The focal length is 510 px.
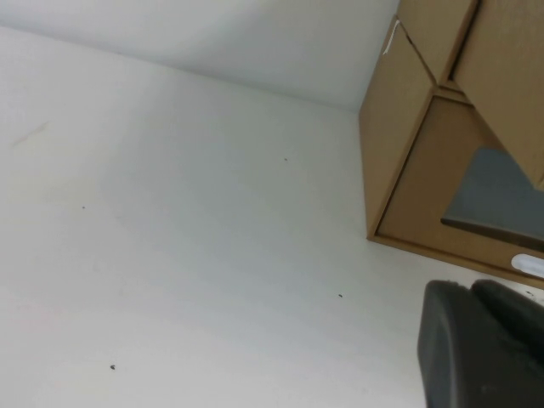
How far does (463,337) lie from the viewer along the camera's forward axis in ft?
0.29

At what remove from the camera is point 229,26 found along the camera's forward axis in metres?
0.51

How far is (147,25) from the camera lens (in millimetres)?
507

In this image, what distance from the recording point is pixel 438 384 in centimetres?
10.2

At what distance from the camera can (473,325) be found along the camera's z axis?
0.09 m

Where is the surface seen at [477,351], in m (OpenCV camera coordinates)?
(0.035, 0.023, 0.085)

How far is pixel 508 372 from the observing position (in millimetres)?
79

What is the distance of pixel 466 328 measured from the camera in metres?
0.09

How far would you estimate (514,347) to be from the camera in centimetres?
8.7

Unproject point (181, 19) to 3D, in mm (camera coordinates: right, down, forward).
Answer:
(-83, -186, 504)

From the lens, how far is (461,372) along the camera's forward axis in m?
0.08

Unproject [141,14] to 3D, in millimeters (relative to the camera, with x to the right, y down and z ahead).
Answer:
(-121, -191, 503)
